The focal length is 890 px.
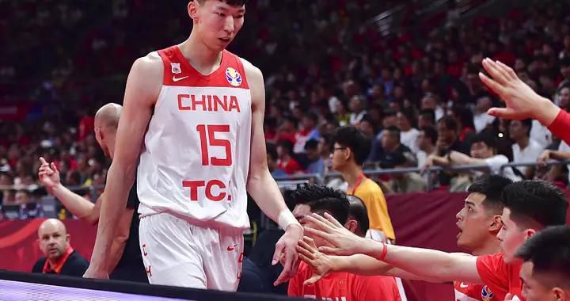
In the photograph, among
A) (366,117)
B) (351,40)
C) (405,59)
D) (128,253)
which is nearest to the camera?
(128,253)

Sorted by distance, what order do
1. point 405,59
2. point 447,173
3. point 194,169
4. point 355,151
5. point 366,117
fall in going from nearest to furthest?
point 194,169 → point 355,151 → point 447,173 → point 366,117 → point 405,59

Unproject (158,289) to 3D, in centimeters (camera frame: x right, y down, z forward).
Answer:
(-37, 41, 261)

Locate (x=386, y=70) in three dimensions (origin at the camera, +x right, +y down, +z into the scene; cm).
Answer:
(180, -141, 1573)

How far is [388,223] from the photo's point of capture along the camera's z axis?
702 cm

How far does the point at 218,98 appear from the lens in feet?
12.5

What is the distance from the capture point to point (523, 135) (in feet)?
30.0

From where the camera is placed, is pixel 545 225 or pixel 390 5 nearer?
pixel 545 225

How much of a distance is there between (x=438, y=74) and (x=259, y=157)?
35.7 ft

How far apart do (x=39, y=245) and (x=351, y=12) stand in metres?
12.7

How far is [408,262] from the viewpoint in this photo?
404 cm

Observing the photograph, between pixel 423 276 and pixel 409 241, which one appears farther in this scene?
pixel 409 241

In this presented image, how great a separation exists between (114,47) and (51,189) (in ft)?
56.2

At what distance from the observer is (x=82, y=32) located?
24219mm

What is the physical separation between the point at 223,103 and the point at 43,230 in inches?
193

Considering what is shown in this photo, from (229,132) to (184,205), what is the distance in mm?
380

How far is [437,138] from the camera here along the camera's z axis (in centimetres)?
995

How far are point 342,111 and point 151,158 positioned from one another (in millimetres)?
10463

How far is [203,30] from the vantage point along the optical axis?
3.78 m

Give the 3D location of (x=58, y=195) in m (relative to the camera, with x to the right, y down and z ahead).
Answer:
(-1.64, 0.32, 6.41)

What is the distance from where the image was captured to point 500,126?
9.88 meters

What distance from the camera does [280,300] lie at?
2285mm

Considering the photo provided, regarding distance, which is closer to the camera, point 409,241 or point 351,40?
point 409,241
